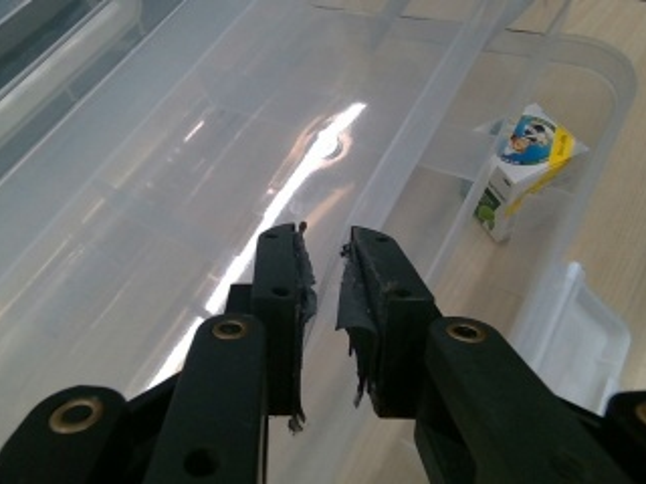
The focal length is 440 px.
**Question:** Give the 3D distance separating the small carton at <519, 166> and the surface at <515, 424>.
**Answer:** 0.223 meters

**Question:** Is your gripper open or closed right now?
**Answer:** It is slightly open, with nothing between the fingers.

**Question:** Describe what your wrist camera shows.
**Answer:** Two black gripper fingers with torn, ragged padding reach over clear plastic containers. A small white, blue and yellow carton is in the clear container on the right, and a light wood-look surface shows beneath. A bright streak of light reflects off the plastic on the left.

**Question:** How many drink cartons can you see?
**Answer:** Just one.

